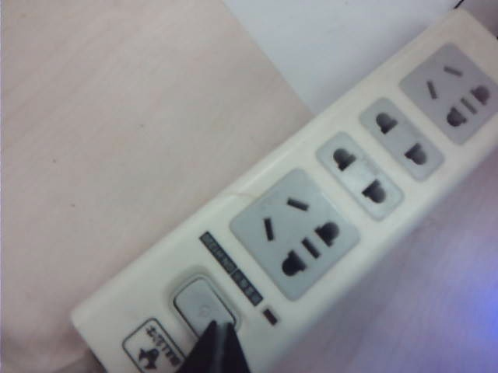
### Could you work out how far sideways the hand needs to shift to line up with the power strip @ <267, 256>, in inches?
right 0.5 inches

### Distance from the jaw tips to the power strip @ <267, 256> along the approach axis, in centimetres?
approx. 2.9 centimetres

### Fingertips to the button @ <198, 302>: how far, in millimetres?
approx. 20 millimetres

